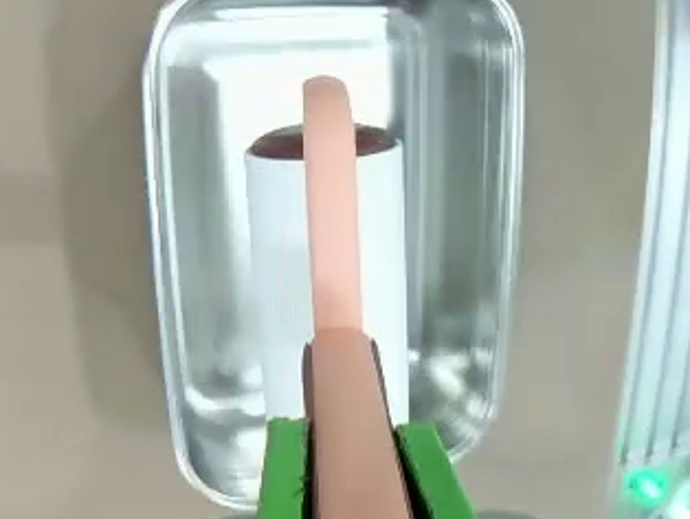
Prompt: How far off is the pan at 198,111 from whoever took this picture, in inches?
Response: The camera is 11.4 in from the pan at 198,111.

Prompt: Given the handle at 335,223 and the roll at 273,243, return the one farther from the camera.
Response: I think the roll.

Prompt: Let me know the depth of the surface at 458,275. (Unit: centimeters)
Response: Close to 31.9 cm.

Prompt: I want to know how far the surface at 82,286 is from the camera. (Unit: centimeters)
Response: About 29.4 cm from the camera.

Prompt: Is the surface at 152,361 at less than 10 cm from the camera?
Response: no

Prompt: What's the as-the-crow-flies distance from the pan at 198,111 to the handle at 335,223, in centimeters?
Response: Just about 13.1 cm.

